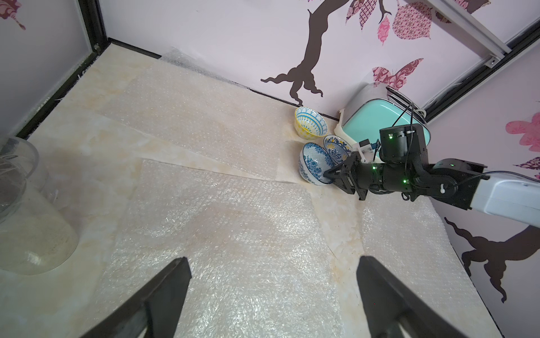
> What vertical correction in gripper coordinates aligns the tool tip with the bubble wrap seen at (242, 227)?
Down: 185 mm.
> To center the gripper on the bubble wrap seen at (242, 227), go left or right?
Left.
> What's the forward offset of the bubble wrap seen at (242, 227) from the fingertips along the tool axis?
219 mm.
